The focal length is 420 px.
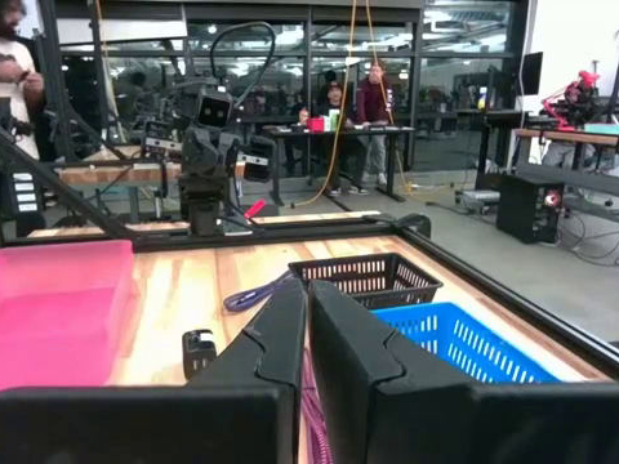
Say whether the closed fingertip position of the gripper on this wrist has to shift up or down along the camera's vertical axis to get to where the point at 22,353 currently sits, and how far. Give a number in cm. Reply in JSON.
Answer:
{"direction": "down", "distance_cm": 8.8}

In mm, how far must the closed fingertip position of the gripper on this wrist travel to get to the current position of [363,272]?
464

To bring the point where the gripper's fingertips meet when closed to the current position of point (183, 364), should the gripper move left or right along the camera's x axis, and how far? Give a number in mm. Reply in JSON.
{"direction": "left", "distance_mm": 121}

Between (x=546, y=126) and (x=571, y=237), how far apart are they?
0.910 meters

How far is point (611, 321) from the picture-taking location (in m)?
2.309

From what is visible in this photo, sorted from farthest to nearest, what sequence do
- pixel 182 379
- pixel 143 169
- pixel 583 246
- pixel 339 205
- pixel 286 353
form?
pixel 339 205, pixel 583 246, pixel 143 169, pixel 182 379, pixel 286 353

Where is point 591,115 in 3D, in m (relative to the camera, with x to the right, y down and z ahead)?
(2.141, -0.892, 3.372)

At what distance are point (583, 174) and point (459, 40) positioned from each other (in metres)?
2.456

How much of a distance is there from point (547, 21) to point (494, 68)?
633mm

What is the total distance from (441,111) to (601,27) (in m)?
1.600

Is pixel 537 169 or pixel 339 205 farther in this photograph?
pixel 339 205

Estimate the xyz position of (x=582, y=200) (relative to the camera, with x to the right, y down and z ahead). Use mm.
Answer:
(2109, -247, 3434)

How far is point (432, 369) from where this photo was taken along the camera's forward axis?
0.213 ft

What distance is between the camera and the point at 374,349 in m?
0.071

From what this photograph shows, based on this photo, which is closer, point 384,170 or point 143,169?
point 143,169

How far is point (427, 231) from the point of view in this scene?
834mm

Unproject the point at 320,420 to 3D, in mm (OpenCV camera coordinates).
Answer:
(8, 151, 337)

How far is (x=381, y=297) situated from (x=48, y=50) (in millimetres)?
1806

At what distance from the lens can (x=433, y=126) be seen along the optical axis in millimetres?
5349

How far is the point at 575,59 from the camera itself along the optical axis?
421.0 centimetres

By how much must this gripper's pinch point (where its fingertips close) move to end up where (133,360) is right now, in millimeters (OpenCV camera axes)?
(-182, 114, 307)

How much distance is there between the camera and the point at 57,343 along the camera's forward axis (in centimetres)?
34.3

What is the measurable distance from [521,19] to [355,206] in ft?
10.017

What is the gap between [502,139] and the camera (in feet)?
15.454

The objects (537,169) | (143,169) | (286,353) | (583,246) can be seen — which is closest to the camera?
(286,353)

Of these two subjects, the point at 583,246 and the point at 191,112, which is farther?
the point at 583,246

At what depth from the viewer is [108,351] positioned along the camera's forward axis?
386 millimetres
